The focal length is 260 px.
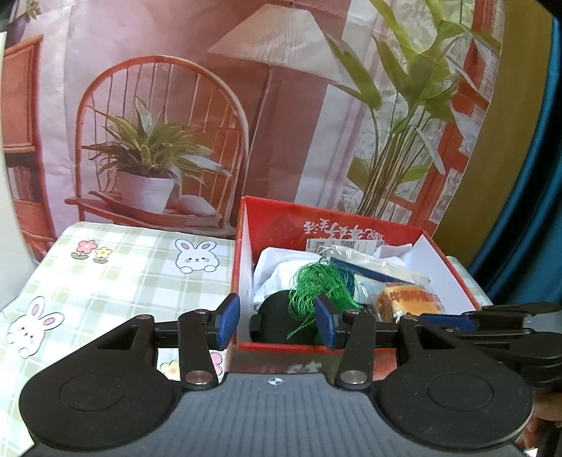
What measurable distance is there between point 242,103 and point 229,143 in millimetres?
81

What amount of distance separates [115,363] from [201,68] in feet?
1.578

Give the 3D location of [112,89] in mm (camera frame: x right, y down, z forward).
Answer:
(-323, -293, 387)

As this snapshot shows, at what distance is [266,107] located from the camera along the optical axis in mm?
438

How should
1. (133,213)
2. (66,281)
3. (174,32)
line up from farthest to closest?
(133,213) > (174,32) > (66,281)

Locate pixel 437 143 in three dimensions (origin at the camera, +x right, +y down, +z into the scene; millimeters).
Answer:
(353, -205, 471)

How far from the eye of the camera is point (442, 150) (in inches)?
18.92

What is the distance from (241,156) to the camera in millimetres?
490

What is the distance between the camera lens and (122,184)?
0.506m

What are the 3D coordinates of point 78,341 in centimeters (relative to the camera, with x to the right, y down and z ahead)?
(-24.2, 12.7, 23.8)

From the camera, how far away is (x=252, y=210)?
35.9 centimetres

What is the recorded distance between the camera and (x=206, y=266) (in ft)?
1.341

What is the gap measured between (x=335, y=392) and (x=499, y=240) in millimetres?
868

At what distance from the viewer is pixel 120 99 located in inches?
15.83

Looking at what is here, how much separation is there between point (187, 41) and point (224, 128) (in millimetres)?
190

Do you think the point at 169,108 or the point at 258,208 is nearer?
the point at 258,208

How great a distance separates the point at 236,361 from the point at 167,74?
475mm

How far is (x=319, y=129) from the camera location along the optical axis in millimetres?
465

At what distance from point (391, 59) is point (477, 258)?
66.3 centimetres

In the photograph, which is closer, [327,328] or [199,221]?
[327,328]

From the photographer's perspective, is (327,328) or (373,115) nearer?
(327,328)

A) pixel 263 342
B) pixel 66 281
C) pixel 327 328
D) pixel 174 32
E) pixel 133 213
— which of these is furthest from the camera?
pixel 133 213

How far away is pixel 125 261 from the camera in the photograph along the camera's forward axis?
36.9cm
